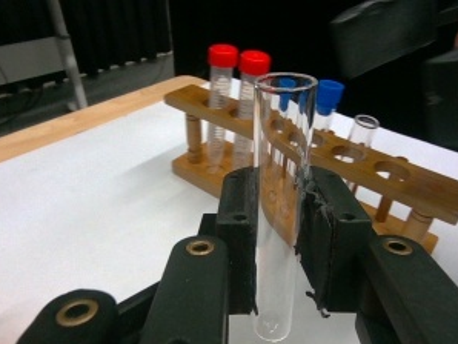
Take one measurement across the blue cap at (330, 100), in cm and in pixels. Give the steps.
True size ~ 2.0 cm
Edge pixels: (330, 80), (330, 111)
Size in the image = 111 - 80 = 31 px
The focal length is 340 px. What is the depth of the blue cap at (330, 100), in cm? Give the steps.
Distance from the camera = focal length * true size / size in the image = 340 * 2.0 / 31 = 21.9 cm
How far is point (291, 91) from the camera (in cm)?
6.6
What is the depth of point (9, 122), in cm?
164.0
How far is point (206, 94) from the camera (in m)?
0.295
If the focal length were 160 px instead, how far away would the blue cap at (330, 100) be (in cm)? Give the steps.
Distance from the camera = focal length * true size / size in the image = 160 * 2.0 / 31 = 10.3 cm
